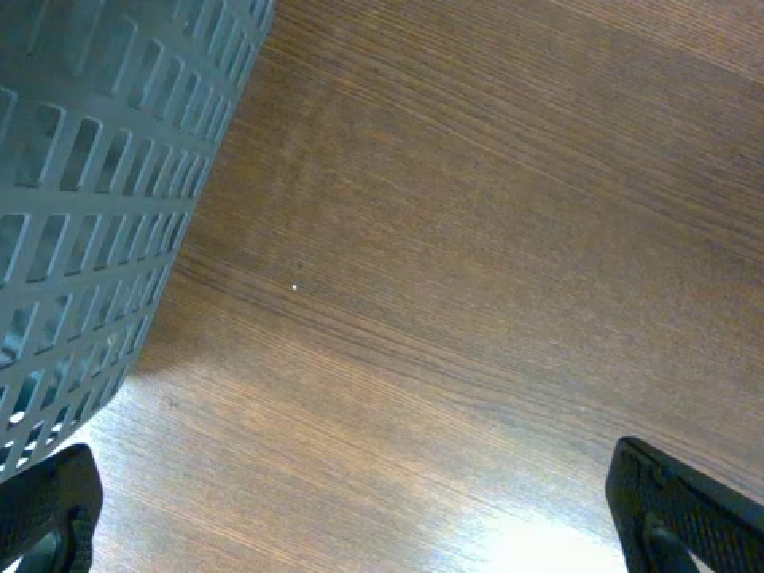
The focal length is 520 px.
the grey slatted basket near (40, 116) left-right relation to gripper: Left
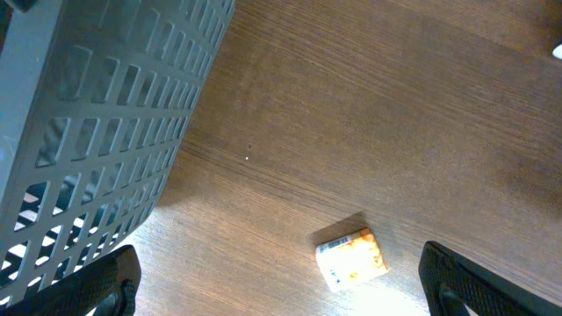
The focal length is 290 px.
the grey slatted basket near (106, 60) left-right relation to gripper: Left
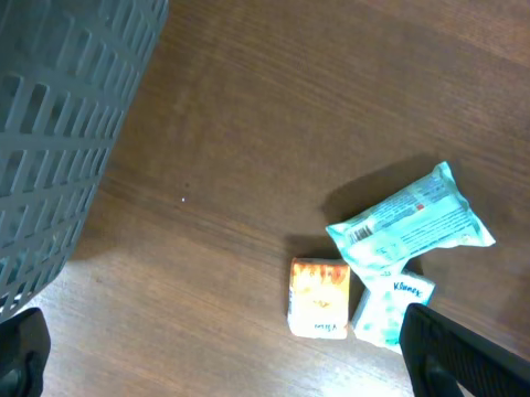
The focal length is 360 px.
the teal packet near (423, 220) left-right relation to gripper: Right
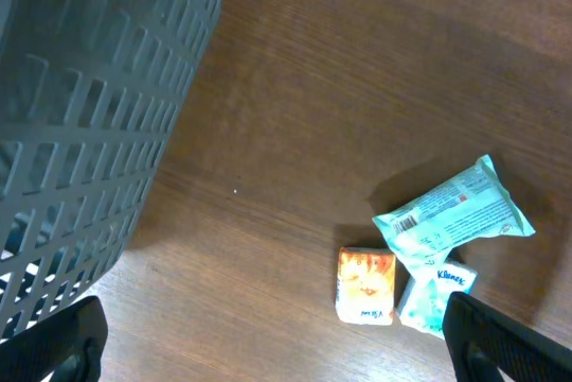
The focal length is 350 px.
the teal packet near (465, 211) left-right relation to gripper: Right
